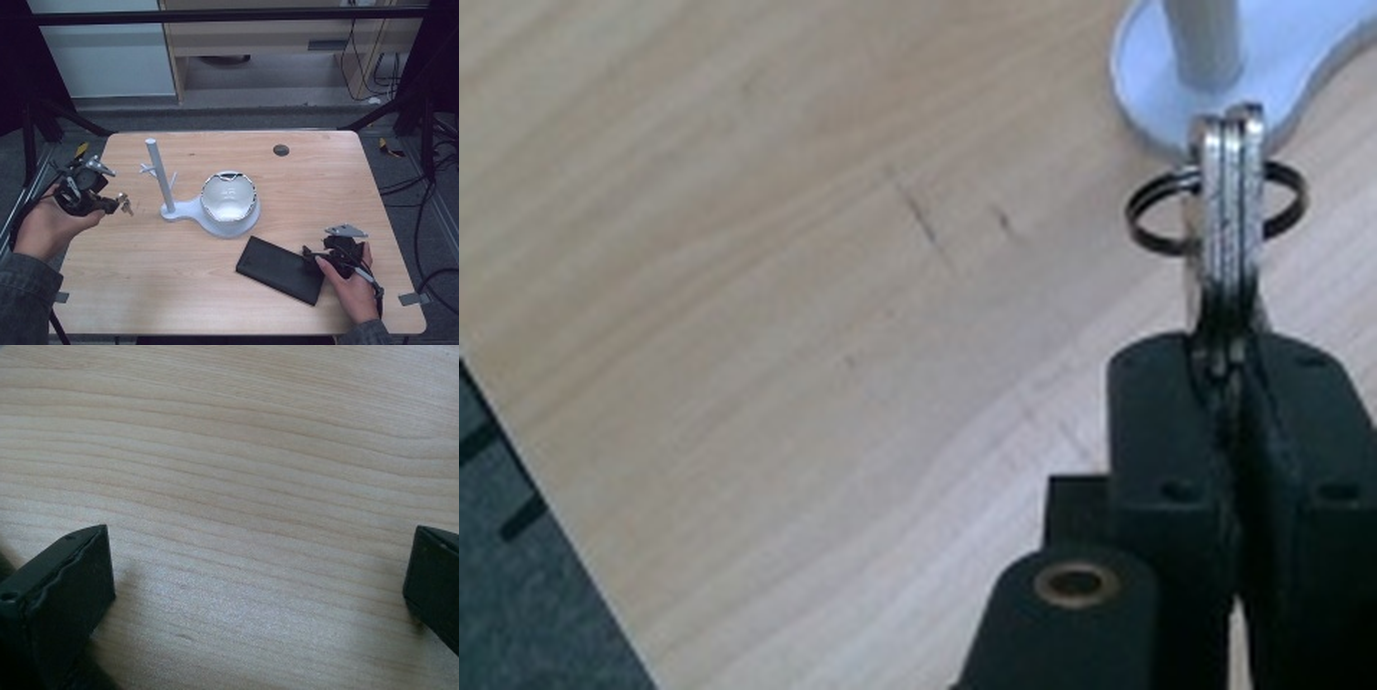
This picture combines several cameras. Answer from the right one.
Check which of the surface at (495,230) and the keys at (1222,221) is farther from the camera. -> The surface at (495,230)
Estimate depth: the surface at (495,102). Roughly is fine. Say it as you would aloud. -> Thirty-eight centimetres
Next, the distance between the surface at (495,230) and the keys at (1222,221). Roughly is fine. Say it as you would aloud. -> Thirty-two centimetres
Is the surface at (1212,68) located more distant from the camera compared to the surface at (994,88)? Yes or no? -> No
